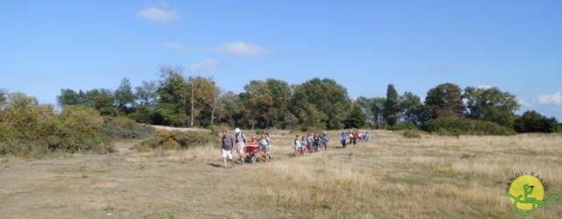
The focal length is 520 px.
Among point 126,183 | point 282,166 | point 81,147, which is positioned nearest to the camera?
point 126,183

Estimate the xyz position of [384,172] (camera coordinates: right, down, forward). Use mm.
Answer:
(4069, 2476, 20328)

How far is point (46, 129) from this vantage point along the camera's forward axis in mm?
36812

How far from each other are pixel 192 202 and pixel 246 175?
6.12 metres

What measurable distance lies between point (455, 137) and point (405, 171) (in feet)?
129

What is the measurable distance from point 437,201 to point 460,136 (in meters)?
50.7

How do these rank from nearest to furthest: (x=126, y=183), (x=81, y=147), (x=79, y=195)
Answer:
(x=79, y=195) < (x=126, y=183) < (x=81, y=147)

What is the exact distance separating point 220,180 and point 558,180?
11.1 m

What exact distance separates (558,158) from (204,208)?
20.8 m

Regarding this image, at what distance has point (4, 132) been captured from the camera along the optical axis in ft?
115

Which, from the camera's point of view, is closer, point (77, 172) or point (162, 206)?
point (162, 206)

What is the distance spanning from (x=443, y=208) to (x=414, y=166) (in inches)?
412

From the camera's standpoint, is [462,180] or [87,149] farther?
[87,149]

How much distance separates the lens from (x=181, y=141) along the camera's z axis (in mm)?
37406

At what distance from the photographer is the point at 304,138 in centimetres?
3472

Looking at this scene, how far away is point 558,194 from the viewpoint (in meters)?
14.4

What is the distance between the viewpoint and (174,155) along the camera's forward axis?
28.7 metres

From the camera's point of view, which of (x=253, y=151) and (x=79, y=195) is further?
(x=253, y=151)

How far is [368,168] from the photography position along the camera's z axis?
2139 cm

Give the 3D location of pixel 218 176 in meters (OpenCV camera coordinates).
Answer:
(-2.29, 2.45, 18.78)

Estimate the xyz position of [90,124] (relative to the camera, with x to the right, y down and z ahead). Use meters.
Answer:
(-15.80, 1.27, 42.66)

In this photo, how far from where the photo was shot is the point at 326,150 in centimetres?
3597

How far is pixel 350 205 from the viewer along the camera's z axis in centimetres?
1228
